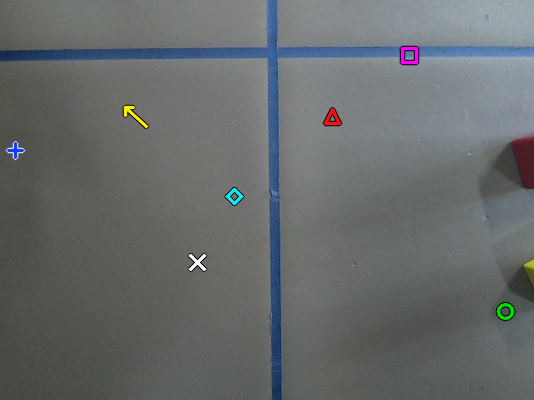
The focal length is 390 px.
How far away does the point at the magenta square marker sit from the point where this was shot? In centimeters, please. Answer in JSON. {"answer_cm": 36.7}
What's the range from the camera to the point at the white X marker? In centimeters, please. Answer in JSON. {"answer_cm": 37.0}
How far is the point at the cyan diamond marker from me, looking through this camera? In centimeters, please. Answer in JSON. {"answer_cm": 36.8}
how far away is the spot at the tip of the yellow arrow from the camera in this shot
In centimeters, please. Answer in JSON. {"answer_cm": 36.2}
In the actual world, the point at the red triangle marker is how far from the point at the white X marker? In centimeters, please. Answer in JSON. {"answer_cm": 18.9}
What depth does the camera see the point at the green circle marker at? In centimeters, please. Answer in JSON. {"answer_cm": 38.0}
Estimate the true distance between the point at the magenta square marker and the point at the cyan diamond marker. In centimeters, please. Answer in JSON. {"answer_cm": 21.2}
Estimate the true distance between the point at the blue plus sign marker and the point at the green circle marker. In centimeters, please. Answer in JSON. {"answer_cm": 49.5}
